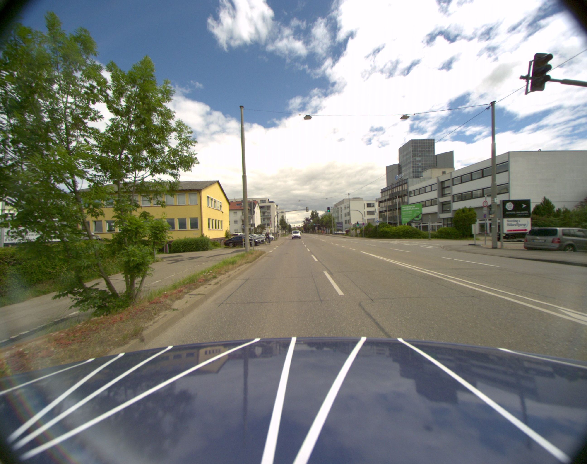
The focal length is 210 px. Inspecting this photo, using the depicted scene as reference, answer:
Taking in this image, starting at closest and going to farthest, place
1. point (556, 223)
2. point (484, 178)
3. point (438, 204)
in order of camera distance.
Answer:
point (556, 223) < point (484, 178) < point (438, 204)

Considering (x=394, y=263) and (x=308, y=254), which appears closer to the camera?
(x=394, y=263)

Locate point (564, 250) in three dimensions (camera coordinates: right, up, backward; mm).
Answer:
(14949, -906, -11411)

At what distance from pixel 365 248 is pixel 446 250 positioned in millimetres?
5947

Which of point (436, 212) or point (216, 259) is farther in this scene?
point (436, 212)

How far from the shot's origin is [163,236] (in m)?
4.39

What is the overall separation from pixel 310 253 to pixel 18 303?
14038 mm

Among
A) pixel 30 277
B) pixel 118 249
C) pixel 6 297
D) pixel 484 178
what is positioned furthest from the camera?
pixel 484 178

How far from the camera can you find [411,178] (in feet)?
192

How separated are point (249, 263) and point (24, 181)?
8.14 meters

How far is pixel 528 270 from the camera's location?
7.88 metres

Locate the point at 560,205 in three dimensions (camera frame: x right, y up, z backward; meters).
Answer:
(43.09, 4.72, -33.46)

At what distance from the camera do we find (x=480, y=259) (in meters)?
11.1

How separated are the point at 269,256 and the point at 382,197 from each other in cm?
6652

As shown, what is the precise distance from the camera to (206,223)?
28958mm

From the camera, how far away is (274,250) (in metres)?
20.7

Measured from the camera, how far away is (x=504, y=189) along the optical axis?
39.5m

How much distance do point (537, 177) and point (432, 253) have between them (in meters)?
37.0

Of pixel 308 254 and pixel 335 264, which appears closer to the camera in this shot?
pixel 335 264

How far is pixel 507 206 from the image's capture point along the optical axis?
14.3 meters

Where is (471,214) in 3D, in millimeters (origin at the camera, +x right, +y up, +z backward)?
(24627, 2783, -28673)

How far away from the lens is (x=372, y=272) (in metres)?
8.01

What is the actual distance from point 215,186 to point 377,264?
30.7 m
